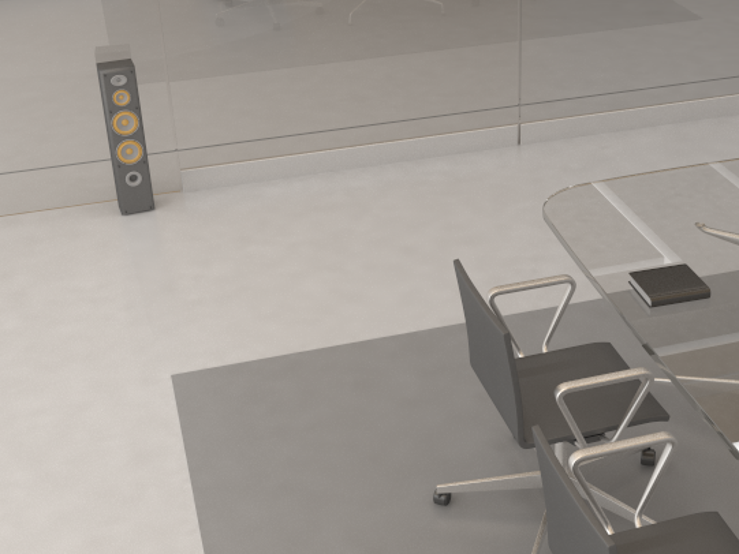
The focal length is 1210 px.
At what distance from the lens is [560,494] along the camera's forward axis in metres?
2.66

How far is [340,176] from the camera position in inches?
233

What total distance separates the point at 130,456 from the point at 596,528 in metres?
2.04

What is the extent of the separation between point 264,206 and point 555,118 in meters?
1.59

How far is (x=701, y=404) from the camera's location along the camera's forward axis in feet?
9.61

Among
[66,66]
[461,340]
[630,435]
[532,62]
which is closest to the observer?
[630,435]

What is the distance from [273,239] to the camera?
17.6ft

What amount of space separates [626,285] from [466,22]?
267 centimetres

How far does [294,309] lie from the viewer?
4.85 meters

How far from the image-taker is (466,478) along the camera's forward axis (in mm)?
3867

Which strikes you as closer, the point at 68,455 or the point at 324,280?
the point at 68,455

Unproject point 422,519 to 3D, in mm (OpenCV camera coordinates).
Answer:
(164, 735, 3711)

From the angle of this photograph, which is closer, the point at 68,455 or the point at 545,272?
the point at 68,455

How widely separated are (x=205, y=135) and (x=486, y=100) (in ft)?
4.59

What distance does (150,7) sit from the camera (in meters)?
5.41

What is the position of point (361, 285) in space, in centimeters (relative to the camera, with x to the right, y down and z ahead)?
(-3, 4, 498)

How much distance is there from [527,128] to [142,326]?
7.73 feet

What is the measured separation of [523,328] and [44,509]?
184 cm

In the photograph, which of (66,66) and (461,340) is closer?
(461,340)

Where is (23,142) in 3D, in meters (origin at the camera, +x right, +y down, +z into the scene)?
(-1.56, -0.61, 5.57)

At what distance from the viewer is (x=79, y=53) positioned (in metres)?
5.43

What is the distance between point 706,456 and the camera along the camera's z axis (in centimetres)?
389

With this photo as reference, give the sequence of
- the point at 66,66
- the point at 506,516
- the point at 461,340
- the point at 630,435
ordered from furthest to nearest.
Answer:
the point at 66,66 > the point at 461,340 > the point at 630,435 > the point at 506,516
